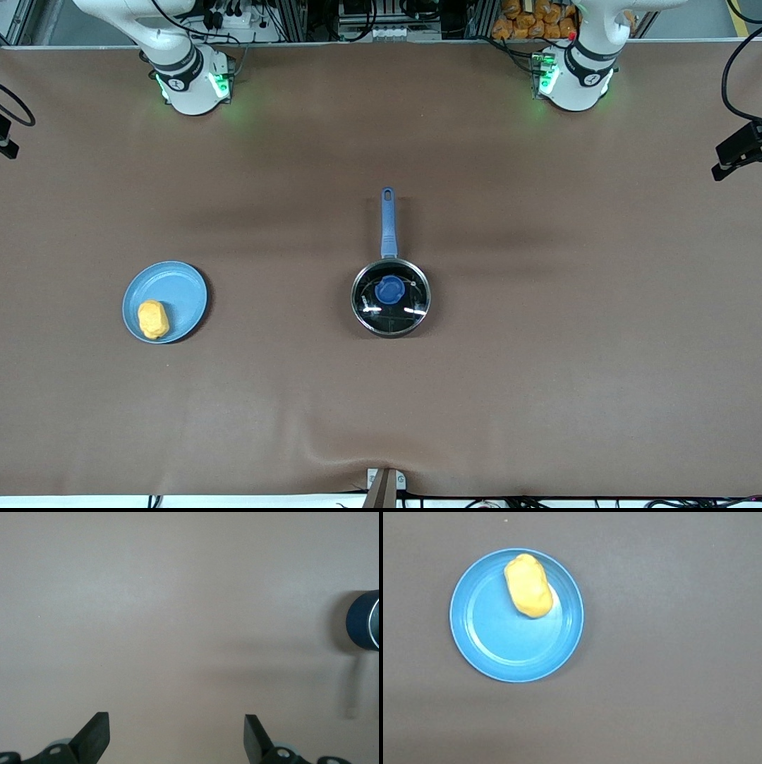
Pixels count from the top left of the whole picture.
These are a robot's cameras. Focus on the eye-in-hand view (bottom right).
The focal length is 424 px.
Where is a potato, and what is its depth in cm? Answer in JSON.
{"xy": [528, 586], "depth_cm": 59.3}
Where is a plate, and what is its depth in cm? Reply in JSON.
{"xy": [511, 643], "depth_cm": 64.0}
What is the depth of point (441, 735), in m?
0.662
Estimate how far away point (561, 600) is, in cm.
63.5
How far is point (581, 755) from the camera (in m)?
0.663
